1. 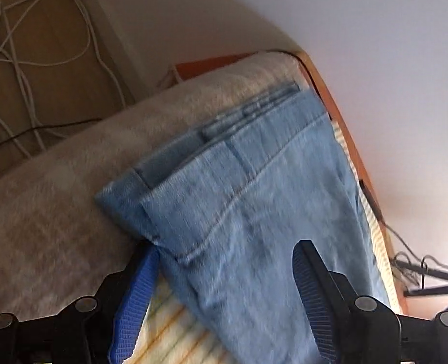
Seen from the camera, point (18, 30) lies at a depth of 376 mm.
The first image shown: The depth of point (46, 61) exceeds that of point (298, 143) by 209 mm.
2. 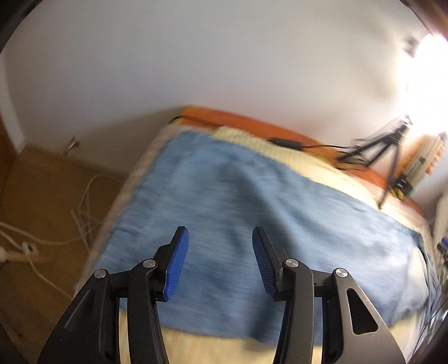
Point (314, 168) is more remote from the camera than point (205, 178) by 54 mm.
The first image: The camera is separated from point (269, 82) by 222 mm.
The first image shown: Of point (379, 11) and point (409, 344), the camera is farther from point (379, 11).
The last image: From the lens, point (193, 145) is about 244 mm away.
